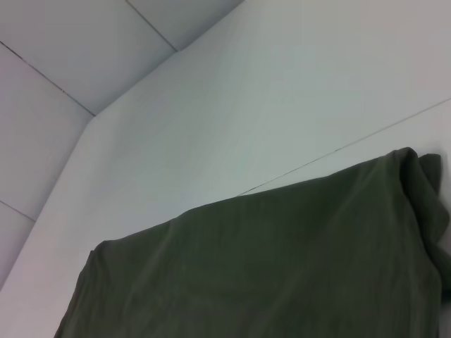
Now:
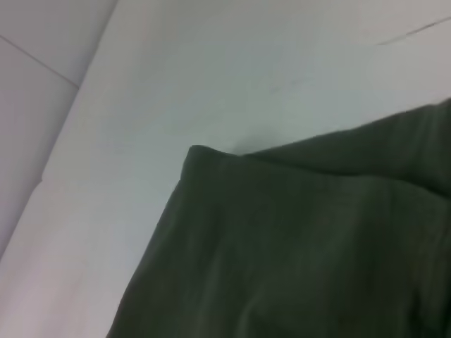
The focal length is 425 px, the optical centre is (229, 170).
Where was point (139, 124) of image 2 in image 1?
[78, 254]
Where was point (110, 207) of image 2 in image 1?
[48, 326]
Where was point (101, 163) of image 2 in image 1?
[46, 289]
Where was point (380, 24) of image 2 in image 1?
[231, 184]
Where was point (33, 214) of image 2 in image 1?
out of view
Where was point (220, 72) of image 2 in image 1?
[140, 211]
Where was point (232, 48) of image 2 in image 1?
[149, 193]
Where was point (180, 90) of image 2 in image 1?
[111, 225]
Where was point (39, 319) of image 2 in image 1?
out of view
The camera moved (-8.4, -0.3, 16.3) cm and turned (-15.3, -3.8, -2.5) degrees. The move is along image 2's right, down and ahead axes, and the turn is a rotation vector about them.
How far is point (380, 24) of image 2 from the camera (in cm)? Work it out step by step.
Same point in image 1: (231, 184)
Lens distortion: small
Without the rotation = (231, 184) rotated by (15.3, 3.8, 2.5) degrees = (262, 69)
Parallax in x = 262 - 380 = -118 px
Pixels from centre = 262 - 229 = 33 px
Depth = (focal length * move right - pixels from centre * move ahead) / parallax = (425 * (-8.4) - 33 * 16.3) / (-118) = (-3570 - 537.9) / (-118) = -4107.9 / (-118) = 34.8 cm
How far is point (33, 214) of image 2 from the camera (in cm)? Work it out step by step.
Same point in image 1: out of view, so can't triangulate
Depth: about 74.3 cm
